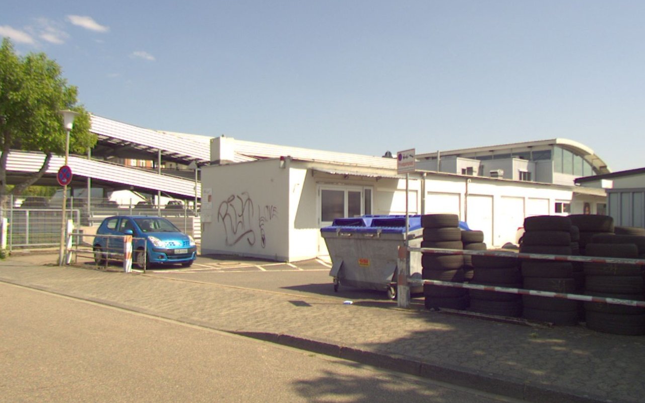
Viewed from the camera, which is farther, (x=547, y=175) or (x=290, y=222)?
(x=547, y=175)

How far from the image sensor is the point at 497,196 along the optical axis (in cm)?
2364

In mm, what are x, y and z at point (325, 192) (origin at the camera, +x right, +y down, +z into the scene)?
(102, -284, 16799)

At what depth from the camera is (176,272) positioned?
13085 millimetres

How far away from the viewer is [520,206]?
25243 millimetres

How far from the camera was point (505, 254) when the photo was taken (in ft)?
21.9

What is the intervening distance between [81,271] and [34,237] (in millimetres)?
12359

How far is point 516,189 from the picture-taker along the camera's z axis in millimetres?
24861

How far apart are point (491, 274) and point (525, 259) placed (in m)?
0.52

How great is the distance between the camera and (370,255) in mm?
8883

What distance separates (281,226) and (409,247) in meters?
8.84

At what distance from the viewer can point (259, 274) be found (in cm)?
1287

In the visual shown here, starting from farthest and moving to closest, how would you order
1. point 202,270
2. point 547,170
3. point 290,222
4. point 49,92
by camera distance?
point 547,170 → point 49,92 → point 290,222 → point 202,270

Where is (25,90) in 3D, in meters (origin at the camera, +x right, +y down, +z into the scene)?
(-14.15, -5.16, 23.77)

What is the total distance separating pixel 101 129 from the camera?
34.5 meters

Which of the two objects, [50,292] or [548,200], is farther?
[548,200]

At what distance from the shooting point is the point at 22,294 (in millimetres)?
10106

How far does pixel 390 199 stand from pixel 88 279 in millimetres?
10973

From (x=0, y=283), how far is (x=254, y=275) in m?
6.25

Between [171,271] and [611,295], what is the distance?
34.4ft

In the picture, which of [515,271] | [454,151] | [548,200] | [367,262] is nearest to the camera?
[515,271]

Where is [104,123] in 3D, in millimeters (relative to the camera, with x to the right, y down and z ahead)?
(-15119, -5297, 34682)

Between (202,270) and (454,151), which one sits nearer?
(202,270)
